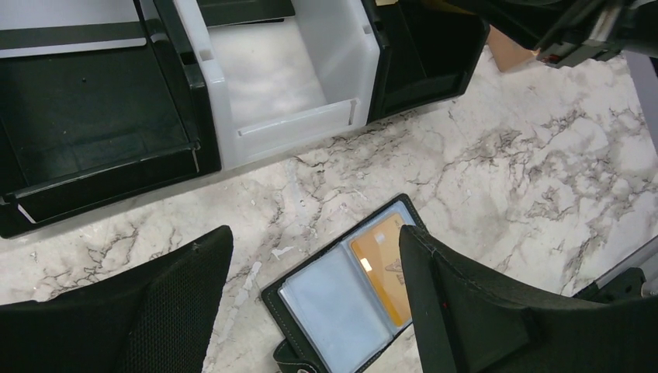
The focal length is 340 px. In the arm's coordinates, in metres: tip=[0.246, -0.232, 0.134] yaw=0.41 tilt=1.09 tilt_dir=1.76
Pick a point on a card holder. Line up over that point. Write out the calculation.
Card holder: at (348, 271)
Going straight down, the gripper lands at: (258, 240)
Gap right in the picture ≈ 0.073 m
Gap up in the picture ≈ -0.025 m
Picture right, in the arm's axes = (cos(yaw), sin(yaw)) = (cos(0.41), sin(0.41)) = (0.917, 0.399)
Picture up, in the arm's axes = (-sin(yaw), cos(yaw)) = (-0.399, 0.917)
Move = gap right · picture right + gap up · picture up = 0.073 · (0.917, 0.399) + (-0.025) · (-0.399, 0.917) = (0.077, 0.006) m
Target = tip + move = (0.246, -0.232) + (0.077, 0.006) = (0.323, -0.226) m
Distance to move = √(0.077² + 0.006²) = 0.077 m
Lined up already (within 0.02 m)? 0.077 ≥ 0.02, so no
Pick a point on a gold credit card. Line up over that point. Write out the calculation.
Gold credit card: at (375, 246)
Going straight down, the gripper lands at: (258, 240)
Gap right in the picture ≈ 0.099 m
Gap up in the picture ≈ -0.005 m
Picture right, in the arm's axes = (cos(yaw), sin(yaw)) = (cos(0.41), sin(0.41)) = (0.917, 0.399)
Picture up, in the arm's axes = (-sin(yaw), cos(yaw)) = (-0.399, 0.917)
Move = gap right · picture right + gap up · picture up = 0.099 · (0.917, 0.399) + (-0.005) · (-0.399, 0.917) = (0.093, 0.035) m
Target = tip + move = (0.246, -0.232) + (0.093, 0.035) = (0.339, -0.197) m
Distance to move = √(0.093² + 0.035²) = 0.099 m
Lined up already (within 0.02 m)? 0.099 ≥ 0.02, so no
